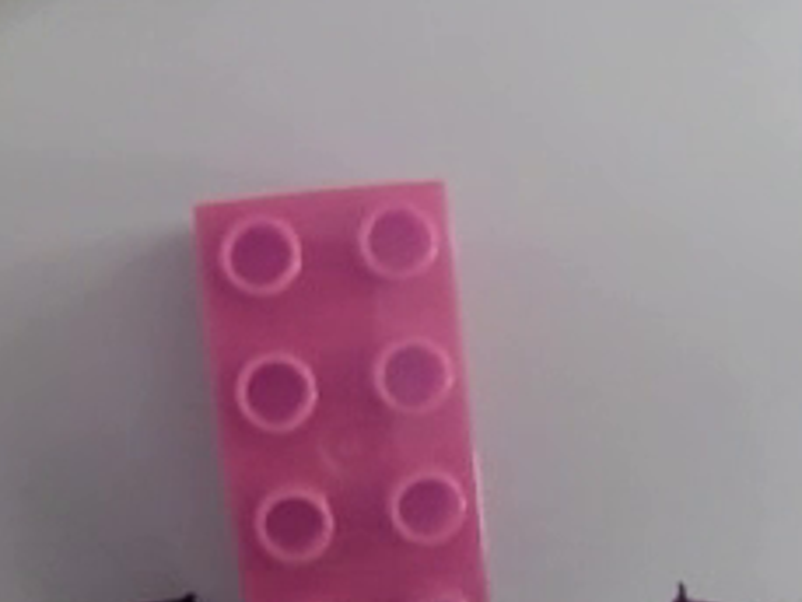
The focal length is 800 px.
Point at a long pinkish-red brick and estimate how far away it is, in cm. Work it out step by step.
Location: (348, 428)
Endpoints: (221, 449), (471, 419)
Span in the image = √((471 − 221)² + (449 − 419)²) = 252 px
Actual span ≈ 3.0 cm
Distance = focal length × actual span ÷ span in the image = 800 × 3.0 ÷ 252 = 9.5 cm
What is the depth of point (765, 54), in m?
0.12
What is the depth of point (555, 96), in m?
0.11
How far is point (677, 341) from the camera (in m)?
0.12
